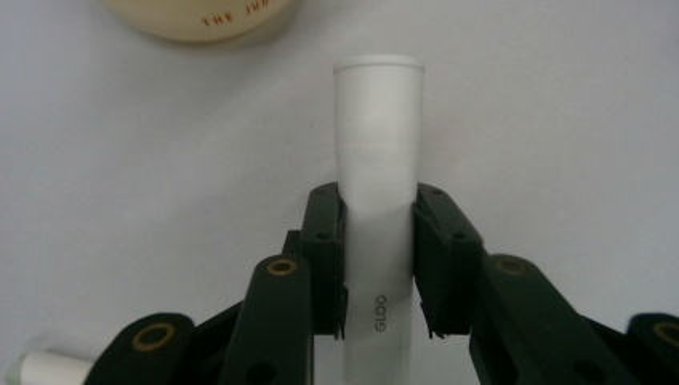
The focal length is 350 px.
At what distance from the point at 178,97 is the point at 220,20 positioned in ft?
0.124

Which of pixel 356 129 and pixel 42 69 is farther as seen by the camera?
pixel 42 69

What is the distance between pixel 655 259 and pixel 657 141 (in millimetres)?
55

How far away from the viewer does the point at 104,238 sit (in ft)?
0.444

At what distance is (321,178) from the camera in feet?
0.480

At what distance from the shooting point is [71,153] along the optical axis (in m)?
0.141

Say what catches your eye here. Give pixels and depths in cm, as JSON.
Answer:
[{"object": "white glue stick", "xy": [380, 175], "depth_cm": 8.0}]

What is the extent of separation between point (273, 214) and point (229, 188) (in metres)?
0.021

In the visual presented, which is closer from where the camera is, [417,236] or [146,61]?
[417,236]

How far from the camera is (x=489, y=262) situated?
0.226 ft

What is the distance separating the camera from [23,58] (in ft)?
0.488

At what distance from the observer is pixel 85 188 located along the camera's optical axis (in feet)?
0.455

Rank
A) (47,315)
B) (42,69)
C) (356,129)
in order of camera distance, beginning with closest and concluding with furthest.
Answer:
(356,129)
(47,315)
(42,69)

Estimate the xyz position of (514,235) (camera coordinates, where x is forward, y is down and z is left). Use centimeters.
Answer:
(14.6, 1.8, -7.4)

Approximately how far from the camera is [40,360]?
124 mm

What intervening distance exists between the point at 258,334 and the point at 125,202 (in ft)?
0.376

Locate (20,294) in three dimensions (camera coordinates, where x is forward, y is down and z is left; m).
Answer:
(0.129, 0.038, 0.119)

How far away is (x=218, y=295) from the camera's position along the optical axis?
13.3 centimetres
